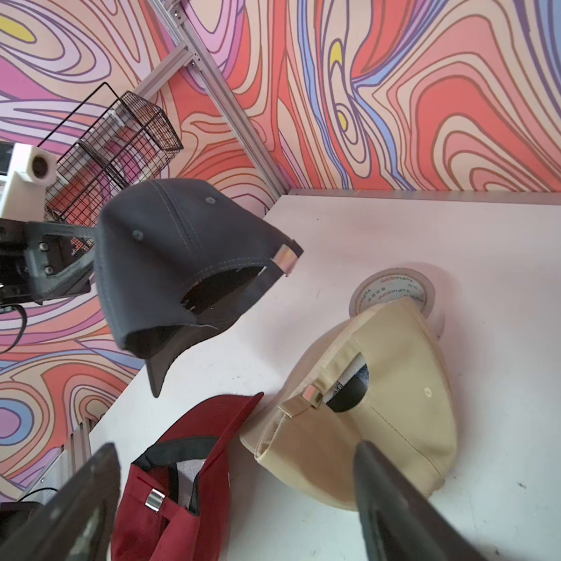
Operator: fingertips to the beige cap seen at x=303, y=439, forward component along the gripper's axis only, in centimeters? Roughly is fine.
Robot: 14 cm along the approach axis.
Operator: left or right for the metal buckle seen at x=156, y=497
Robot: Should be left.
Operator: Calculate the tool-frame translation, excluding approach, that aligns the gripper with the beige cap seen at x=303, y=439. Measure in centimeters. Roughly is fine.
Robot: Move the gripper 6 cm to the right and 17 cm down.
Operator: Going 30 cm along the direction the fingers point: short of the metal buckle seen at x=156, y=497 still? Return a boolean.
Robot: False
